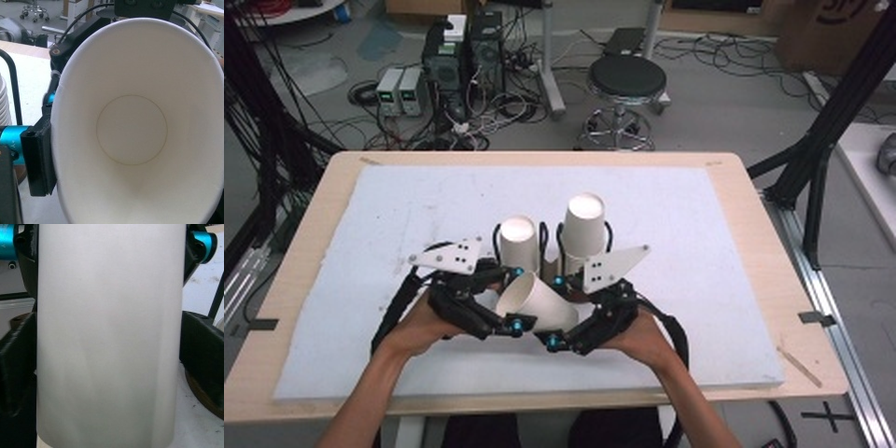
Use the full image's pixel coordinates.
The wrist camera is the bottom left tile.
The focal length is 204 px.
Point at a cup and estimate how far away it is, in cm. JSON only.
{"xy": [106, 336], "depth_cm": 6.8}
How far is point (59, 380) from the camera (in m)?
0.07
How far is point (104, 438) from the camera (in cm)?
7.3
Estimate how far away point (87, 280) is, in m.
0.07
